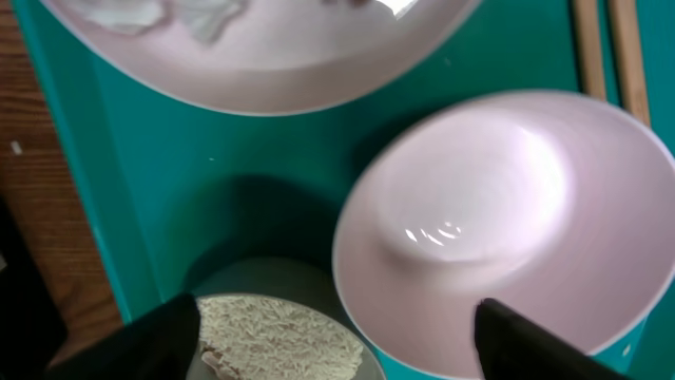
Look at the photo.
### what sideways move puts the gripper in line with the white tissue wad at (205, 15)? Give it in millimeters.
55 left

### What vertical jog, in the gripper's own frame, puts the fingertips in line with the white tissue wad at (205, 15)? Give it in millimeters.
75 up

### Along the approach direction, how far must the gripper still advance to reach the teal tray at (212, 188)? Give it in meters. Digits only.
0.087

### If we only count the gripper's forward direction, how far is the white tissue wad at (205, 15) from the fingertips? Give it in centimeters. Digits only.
8.9

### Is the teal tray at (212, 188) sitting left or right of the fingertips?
left

